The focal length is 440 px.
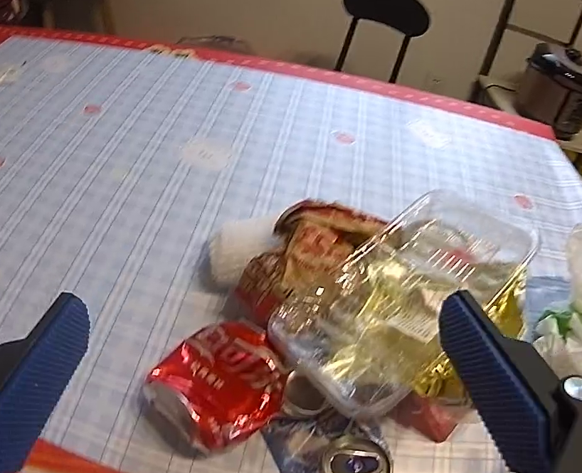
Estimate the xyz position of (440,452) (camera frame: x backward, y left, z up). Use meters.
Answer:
(-0.329, -0.128, -0.188)

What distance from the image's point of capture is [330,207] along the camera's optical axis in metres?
0.366

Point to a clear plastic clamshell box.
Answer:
[401,289]

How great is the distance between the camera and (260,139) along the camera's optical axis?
56.2 cm

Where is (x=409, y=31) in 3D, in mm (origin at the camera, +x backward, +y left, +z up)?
(-1044, -324, 534)

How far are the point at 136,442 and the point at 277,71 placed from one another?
0.586m

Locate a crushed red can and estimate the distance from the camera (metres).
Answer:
(220, 378), 0.327 metres

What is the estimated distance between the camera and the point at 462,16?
1336 mm

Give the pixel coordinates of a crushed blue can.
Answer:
(337,460)

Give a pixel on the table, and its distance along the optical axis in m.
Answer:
(95,147), 0.508 m

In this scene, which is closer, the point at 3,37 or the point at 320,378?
the point at 320,378

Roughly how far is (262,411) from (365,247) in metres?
0.145

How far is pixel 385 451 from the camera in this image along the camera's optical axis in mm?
301

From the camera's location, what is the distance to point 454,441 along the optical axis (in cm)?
33.6

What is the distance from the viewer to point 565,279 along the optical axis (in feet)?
1.534

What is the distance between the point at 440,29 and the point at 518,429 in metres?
1.595

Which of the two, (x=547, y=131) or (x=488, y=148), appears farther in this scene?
(x=547, y=131)

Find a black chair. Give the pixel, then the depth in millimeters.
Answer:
(383, 19), 1055 millimeters

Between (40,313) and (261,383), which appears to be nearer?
(261,383)

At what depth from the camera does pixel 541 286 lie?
0.458m

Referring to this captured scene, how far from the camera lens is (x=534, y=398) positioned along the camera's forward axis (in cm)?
7.3

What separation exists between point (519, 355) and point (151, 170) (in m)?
0.476
